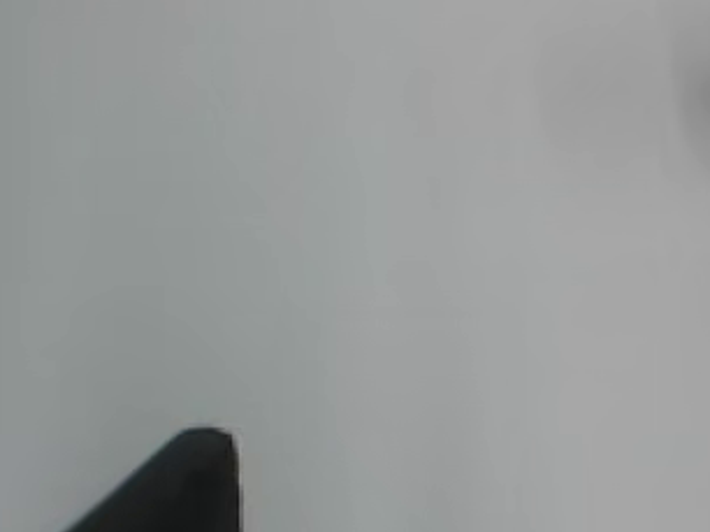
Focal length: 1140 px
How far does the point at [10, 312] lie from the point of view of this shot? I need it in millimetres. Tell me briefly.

Approximately 408 millimetres.

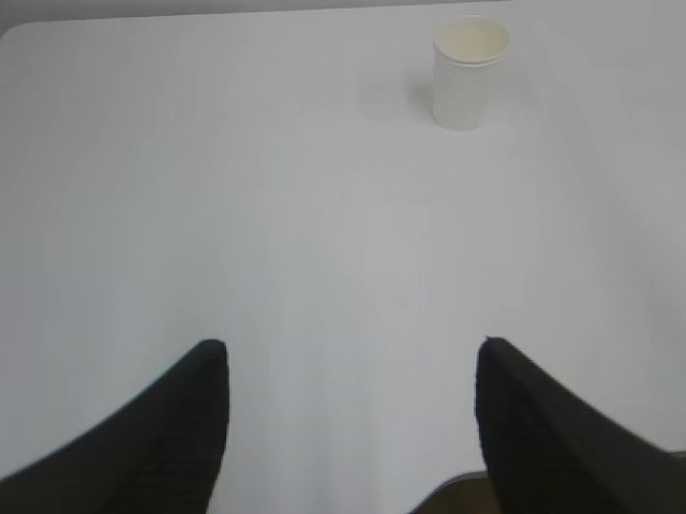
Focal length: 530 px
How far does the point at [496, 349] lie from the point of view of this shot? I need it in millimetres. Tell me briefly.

Approximately 108 millimetres.

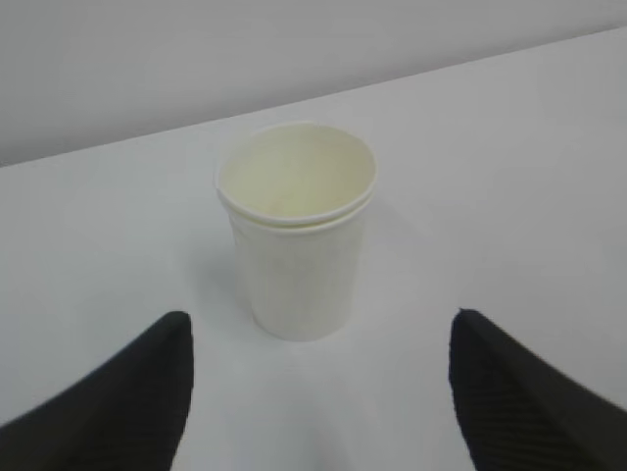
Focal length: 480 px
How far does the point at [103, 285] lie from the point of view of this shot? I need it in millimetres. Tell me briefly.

Approximately 268 millimetres.

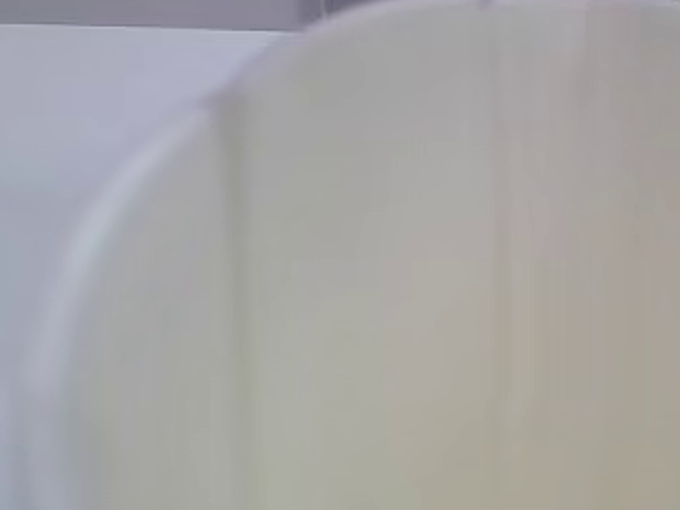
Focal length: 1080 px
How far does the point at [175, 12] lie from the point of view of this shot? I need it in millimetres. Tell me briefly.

Approximately 691 millimetres.

